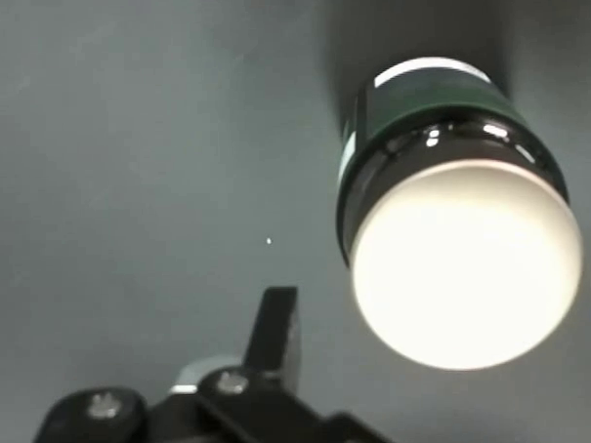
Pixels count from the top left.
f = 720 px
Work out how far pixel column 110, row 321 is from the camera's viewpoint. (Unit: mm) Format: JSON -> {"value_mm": 315}
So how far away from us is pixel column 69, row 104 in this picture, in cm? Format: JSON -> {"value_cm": 27.7}
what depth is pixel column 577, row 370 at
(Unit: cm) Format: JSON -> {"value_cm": 30.7}
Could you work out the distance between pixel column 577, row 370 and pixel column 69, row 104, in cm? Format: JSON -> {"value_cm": 23.7}
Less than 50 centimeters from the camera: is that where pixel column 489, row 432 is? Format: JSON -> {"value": true}
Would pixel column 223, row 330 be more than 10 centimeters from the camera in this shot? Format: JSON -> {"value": true}
